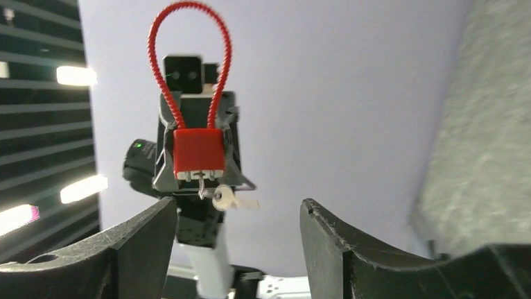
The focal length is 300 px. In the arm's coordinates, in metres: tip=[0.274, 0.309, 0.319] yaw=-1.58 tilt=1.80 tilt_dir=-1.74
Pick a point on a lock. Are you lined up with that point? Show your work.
Lock: pixel (198, 152)
Spot straight below the gripper: right of the picture
Gap right in the picture ≈ 0.046 m (measured parallel to the ground, though from here the point appears left of the landing spot)
Gap up in the picture ≈ 0.011 m
Picture right, in the arm's axes = (cos(yaw), sin(yaw)) = (cos(-1.58), sin(-1.58)) = (-0.009, -1.000)
Picture up, in the arm's axes = (-sin(yaw), cos(yaw)) = (1.000, -0.009)
Move = gap right × picture right + gap up × picture up = 0.046 × (-0.009, -1.000) + 0.011 × (1.000, -0.009) = (0.011, -0.046) m
Goal = tip + move = (0.274, 0.309) + (0.011, -0.046) = (0.285, 0.263) m
Length of the move = √(0.011² + (-0.046)²) = 0.047 m
Lined up (within 0.02 m)? 0.047 ≥ 0.02, so no
